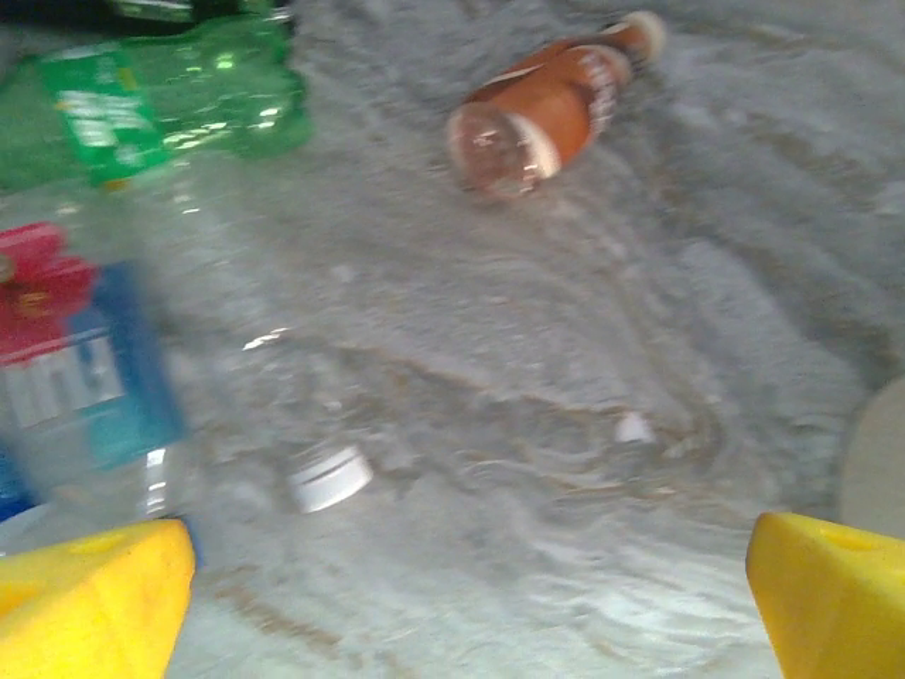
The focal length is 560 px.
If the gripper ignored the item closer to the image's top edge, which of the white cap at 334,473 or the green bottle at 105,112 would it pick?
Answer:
The white cap.
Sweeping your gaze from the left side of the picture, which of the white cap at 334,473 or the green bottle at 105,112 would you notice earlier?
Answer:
The green bottle.
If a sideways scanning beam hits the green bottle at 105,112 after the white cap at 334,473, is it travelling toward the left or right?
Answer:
Left.
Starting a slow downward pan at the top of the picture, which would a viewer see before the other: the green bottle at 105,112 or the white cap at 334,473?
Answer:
The green bottle.
